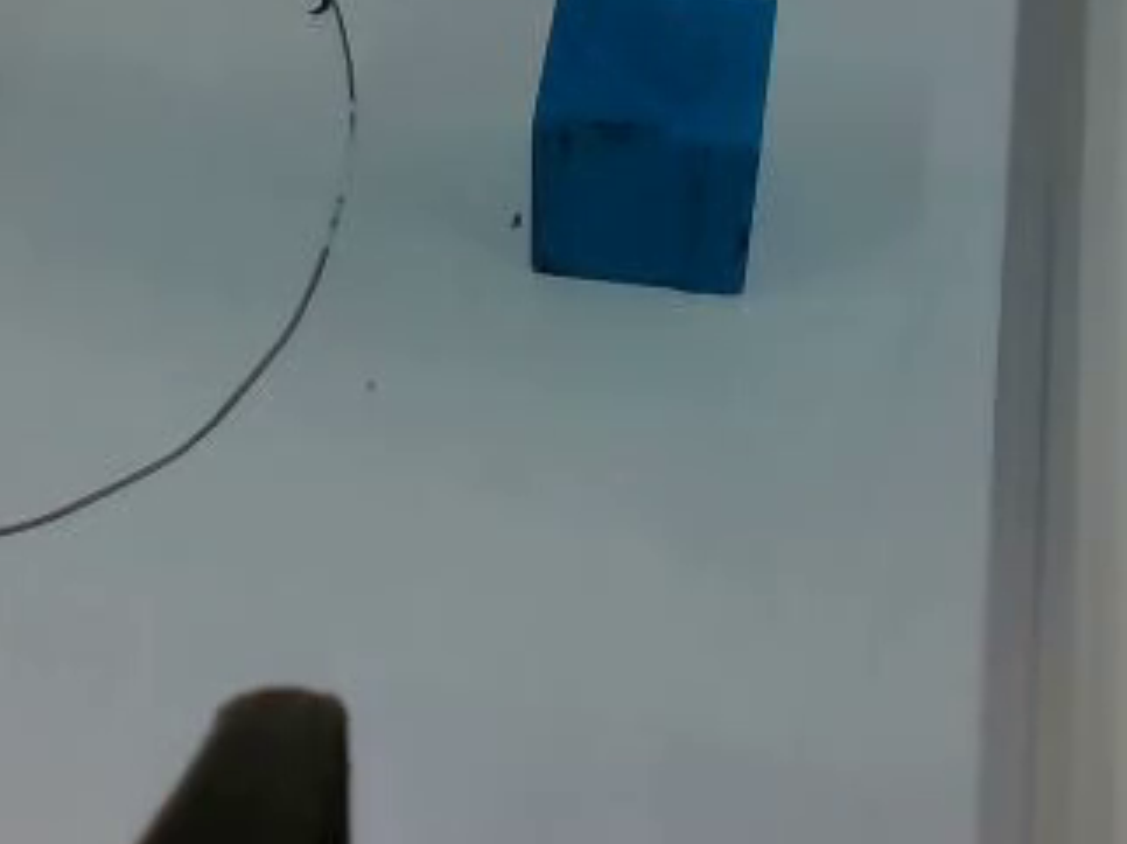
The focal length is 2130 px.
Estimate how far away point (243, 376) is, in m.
0.47
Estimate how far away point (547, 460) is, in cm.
45.0
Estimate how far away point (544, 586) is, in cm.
43.0
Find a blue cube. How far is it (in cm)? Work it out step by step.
Position in the image: (652, 134)
Opposite edges: (532, 119), (762, 143)
Apparent size = sqrt((762 - 532)^2 + (143 - 119)^2) = 231 px
Actual size ≈ 4.8 cm
Distance = focal length * actual size / apparent size = 2130 * 4.8 / 231 = 44.3 cm
